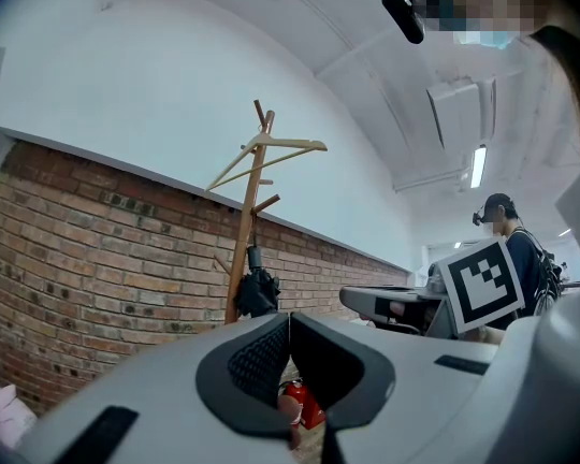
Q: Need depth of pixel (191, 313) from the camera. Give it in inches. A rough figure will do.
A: 23 in.
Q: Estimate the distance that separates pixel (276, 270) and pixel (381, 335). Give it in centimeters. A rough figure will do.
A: They're about 88 cm apart.
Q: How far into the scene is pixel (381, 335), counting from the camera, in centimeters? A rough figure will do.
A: Its depth is about 7 cm.
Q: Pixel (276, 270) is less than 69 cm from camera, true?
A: Nope
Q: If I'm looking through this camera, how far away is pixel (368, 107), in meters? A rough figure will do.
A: Close to 1.73 m.
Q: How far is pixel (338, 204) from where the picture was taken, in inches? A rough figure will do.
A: The depth is 49 in.
